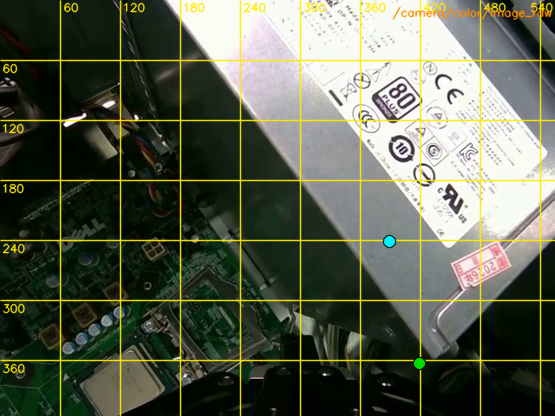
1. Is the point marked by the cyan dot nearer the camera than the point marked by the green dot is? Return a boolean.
true
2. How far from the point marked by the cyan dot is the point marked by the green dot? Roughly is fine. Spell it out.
nineteen centimetres
